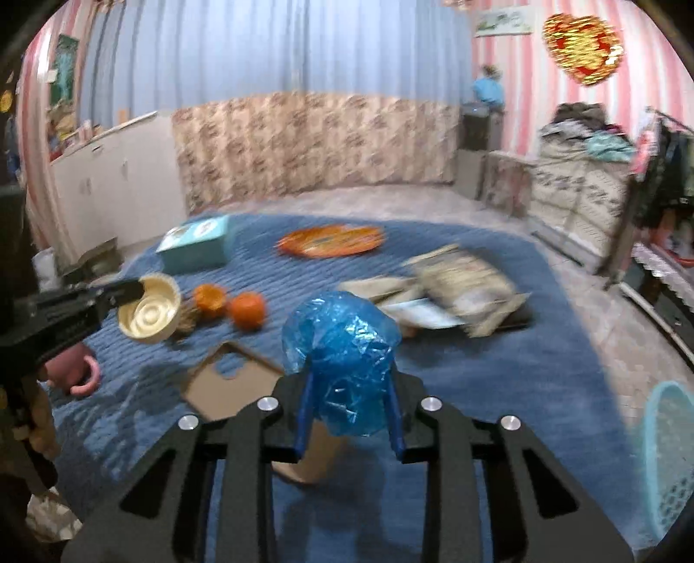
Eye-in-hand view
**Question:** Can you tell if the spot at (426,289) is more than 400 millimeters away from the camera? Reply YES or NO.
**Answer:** NO

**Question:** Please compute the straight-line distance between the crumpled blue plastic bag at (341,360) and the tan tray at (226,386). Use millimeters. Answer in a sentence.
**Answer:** My estimate is 155 millimeters.

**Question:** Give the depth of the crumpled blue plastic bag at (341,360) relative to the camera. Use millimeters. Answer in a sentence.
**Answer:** The camera is 101 millimeters from the crumpled blue plastic bag at (341,360).

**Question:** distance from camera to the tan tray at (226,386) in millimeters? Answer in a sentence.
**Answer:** The depth is 202 millimeters.

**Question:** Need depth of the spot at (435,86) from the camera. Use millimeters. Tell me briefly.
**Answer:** About 2108 millimeters from the camera.

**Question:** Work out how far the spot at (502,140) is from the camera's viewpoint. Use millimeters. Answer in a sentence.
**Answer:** It's about 2150 millimeters away.

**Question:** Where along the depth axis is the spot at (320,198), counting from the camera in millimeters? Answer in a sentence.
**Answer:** The camera is 2244 millimeters from the spot at (320,198).

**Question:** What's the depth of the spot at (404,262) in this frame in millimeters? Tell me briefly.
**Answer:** About 362 millimeters.

